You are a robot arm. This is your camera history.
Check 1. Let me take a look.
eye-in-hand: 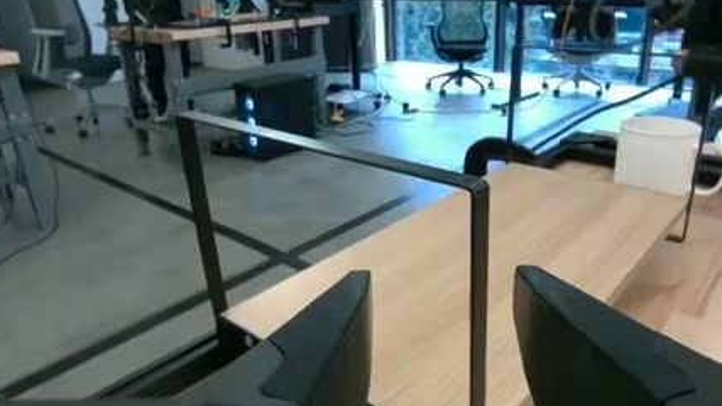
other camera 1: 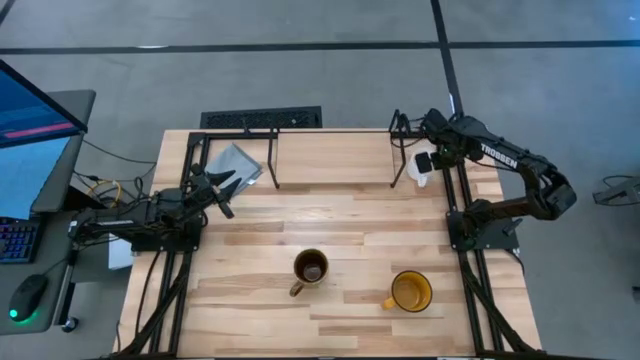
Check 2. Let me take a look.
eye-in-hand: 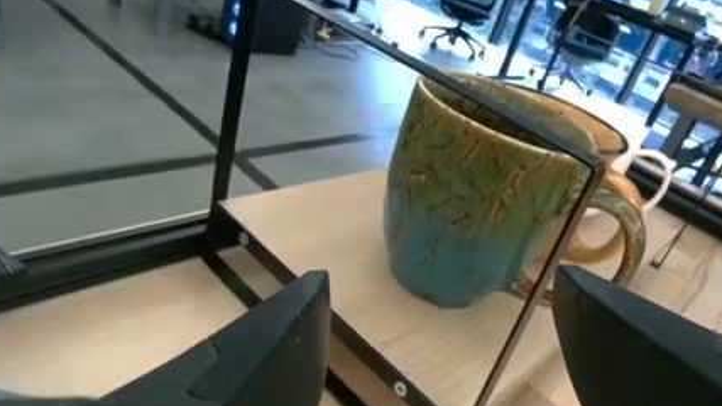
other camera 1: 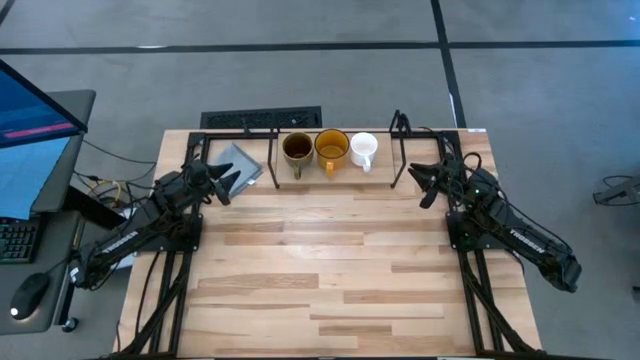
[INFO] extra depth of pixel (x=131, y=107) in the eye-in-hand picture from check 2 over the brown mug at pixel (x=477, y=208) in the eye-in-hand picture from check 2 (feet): 7.0
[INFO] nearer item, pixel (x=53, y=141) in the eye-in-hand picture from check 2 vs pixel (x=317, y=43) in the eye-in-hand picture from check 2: pixel (x=53, y=141) in the eye-in-hand picture from check 2
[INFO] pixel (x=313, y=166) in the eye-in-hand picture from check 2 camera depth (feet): 7.9
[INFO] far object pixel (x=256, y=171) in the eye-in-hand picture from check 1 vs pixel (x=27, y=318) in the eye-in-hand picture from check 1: pixel (x=256, y=171) in the eye-in-hand picture from check 1
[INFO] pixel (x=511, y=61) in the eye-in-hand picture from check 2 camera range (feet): 14.8
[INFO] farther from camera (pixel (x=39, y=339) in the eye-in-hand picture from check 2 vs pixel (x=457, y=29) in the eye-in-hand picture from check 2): pixel (x=457, y=29) in the eye-in-hand picture from check 2
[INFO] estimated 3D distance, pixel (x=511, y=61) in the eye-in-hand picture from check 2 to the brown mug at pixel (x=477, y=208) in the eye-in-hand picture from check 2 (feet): 15.0
